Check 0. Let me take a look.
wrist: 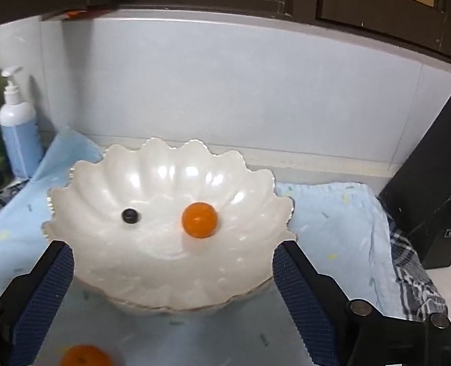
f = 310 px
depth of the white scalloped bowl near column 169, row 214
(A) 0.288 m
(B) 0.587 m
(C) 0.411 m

C

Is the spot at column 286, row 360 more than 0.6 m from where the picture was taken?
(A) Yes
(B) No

B

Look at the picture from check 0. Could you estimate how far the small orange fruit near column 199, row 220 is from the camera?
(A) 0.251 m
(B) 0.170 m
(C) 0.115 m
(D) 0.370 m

D

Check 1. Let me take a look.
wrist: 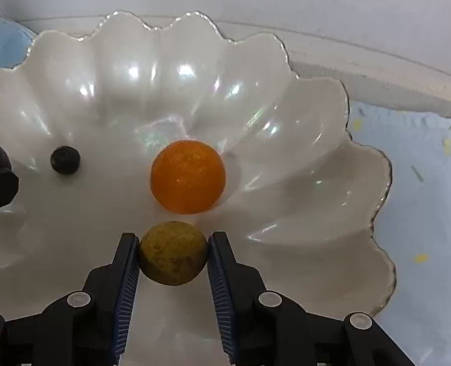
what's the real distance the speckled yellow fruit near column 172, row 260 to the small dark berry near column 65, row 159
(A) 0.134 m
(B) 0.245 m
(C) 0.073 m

A

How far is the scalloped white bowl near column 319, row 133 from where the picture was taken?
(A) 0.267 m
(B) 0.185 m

B

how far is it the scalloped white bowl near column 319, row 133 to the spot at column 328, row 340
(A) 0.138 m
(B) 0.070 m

A

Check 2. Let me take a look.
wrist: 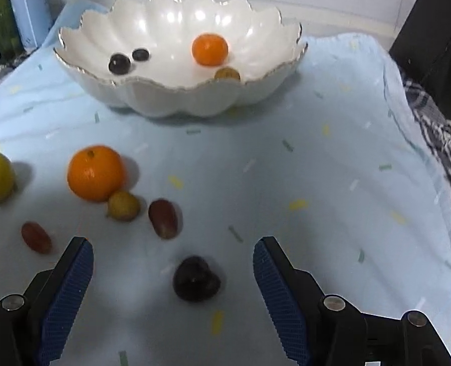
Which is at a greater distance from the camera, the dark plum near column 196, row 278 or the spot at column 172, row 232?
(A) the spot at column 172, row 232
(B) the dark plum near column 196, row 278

A

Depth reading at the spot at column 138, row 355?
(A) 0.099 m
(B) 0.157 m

B

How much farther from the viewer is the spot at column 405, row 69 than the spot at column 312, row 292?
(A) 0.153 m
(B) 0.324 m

B

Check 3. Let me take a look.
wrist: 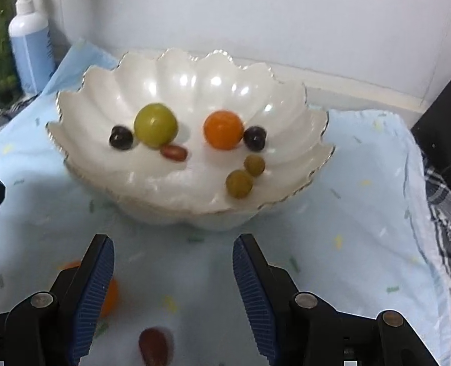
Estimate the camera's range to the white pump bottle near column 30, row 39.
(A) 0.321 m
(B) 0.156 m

A

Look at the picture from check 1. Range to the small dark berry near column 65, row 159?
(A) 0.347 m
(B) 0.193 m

B

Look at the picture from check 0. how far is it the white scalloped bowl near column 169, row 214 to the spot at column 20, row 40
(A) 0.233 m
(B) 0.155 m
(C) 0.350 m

C

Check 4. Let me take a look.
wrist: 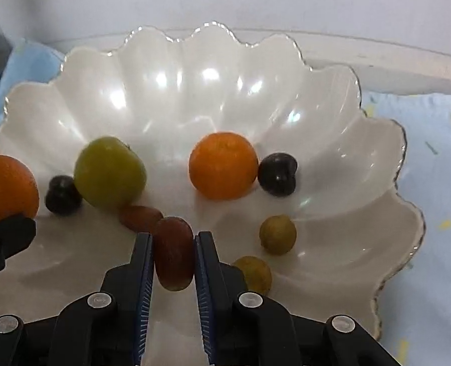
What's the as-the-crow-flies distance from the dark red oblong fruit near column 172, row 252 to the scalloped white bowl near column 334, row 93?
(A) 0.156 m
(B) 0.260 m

A

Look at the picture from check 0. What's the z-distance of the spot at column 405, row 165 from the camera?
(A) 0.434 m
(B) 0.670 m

A

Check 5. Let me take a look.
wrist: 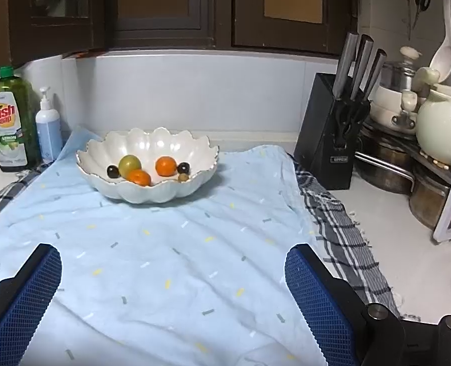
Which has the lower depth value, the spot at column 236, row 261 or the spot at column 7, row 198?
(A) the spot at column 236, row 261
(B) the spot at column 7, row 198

A

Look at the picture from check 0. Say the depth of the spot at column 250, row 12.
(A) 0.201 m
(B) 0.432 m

B

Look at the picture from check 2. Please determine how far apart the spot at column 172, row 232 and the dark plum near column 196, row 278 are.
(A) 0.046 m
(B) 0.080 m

A

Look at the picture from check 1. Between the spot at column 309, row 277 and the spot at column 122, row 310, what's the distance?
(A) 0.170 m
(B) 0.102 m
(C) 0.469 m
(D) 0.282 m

B

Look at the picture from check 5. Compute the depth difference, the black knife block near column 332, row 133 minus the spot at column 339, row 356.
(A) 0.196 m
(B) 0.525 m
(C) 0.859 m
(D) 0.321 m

B

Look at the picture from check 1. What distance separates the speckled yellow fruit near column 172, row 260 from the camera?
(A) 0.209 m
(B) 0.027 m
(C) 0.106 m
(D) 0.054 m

C

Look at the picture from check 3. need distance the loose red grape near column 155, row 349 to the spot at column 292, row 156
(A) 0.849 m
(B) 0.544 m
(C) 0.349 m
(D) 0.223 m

D

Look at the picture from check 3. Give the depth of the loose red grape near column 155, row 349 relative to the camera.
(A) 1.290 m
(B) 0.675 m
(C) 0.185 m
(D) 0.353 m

C

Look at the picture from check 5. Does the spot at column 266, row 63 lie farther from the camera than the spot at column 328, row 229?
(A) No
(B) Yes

B

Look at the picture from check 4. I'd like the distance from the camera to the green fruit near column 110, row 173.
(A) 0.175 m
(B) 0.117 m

A

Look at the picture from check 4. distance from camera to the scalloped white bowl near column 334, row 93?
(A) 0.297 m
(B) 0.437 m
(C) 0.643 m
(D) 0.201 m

D

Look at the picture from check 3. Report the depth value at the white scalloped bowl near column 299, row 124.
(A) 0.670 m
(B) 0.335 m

B

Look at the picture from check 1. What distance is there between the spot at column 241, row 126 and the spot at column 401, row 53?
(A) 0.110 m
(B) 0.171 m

B

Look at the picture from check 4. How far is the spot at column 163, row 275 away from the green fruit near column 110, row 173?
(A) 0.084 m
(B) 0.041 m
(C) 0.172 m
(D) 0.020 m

A

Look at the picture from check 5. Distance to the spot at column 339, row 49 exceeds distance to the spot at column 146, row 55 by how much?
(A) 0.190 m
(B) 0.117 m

B

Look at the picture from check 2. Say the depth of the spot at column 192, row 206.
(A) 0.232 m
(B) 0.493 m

A

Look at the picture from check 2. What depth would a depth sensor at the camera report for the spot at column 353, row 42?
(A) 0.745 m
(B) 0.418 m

B

